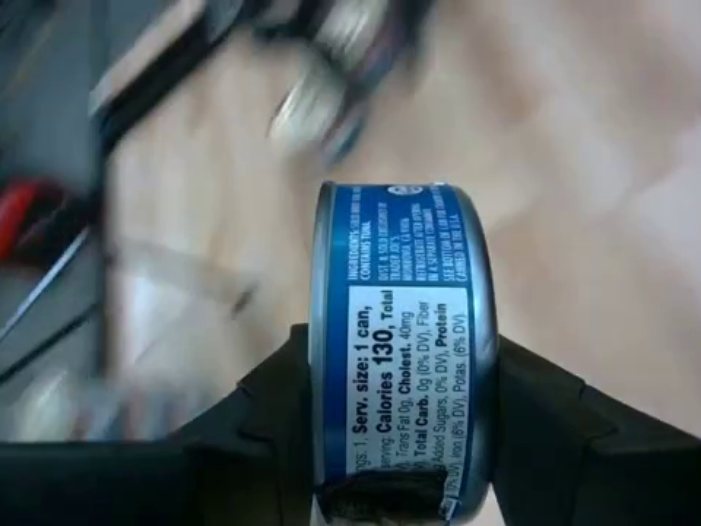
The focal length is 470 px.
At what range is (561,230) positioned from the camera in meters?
0.342

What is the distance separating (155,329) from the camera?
58.4 centimetres

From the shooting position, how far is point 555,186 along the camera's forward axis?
1.156 ft

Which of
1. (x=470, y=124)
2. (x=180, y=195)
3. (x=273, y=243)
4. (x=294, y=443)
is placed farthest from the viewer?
(x=180, y=195)

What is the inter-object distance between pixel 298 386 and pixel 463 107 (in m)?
0.392

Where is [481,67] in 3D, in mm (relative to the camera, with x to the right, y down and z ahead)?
(115, -172, 418)

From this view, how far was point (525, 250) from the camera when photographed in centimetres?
35.3

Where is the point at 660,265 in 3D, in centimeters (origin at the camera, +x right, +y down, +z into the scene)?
(19.8, 0.1, 30.0)

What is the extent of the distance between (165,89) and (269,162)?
12.26 inches

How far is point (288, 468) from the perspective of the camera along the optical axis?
0.065 metres

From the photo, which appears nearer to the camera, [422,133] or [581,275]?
[581,275]

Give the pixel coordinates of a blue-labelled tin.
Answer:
(406,344)

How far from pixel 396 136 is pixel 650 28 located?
21.2 cm

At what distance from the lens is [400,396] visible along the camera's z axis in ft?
0.274

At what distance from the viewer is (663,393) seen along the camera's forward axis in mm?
281

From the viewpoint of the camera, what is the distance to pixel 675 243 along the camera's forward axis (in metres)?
0.299

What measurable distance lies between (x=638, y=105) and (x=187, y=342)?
0.465 meters

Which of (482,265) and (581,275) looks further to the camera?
(581,275)
